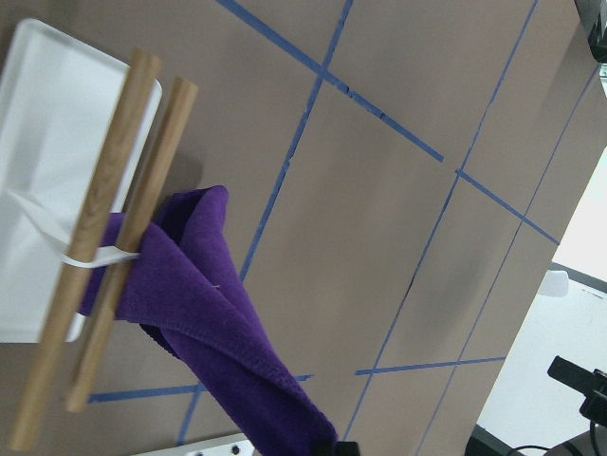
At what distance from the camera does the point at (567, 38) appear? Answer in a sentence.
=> Looking through the camera, the point at (567, 38) is about 89.9 centimetres away.
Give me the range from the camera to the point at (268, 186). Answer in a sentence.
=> In camera coordinates, the point at (268, 186) has a depth of 50.0 centimetres.
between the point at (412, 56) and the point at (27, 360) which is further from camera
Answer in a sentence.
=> Of the point at (412, 56) and the point at (27, 360), the one with the larger depth is the point at (412, 56).
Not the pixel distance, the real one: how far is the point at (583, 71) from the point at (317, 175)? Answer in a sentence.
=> The point at (583, 71) and the point at (317, 175) are 85.2 centimetres apart.
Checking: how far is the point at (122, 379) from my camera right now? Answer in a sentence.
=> In this image, the depth of the point at (122, 379) is roughly 45.8 centimetres.
